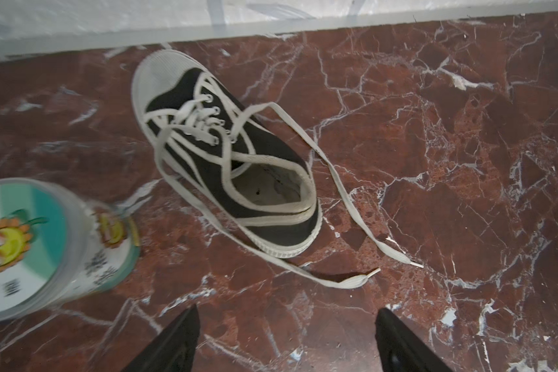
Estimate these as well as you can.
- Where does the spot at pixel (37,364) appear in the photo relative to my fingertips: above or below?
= Below.
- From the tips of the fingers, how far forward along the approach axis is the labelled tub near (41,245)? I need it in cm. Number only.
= 5.3
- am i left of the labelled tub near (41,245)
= No.
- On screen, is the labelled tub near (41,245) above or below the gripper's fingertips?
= Above.
